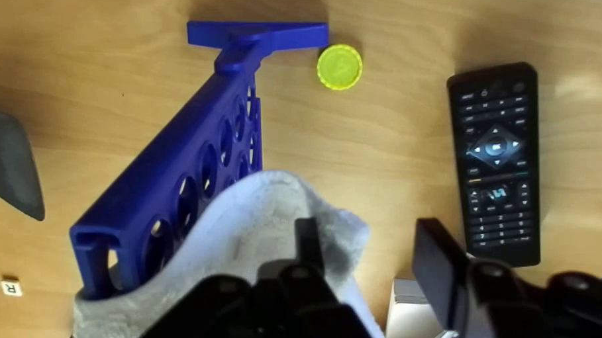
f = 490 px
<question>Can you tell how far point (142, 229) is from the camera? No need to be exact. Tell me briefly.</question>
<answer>The camera sees point (142, 229) at a depth of 14 centimeters.</answer>
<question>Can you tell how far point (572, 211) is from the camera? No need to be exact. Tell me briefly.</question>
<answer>The camera sees point (572, 211) at a depth of 39 centimeters.</answer>
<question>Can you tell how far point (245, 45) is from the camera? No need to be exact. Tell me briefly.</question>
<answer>The camera sees point (245, 45) at a depth of 30 centimeters.</answer>
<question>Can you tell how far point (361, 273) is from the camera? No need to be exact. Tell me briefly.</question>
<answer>The camera sees point (361, 273) at a depth of 44 centimeters.</answer>
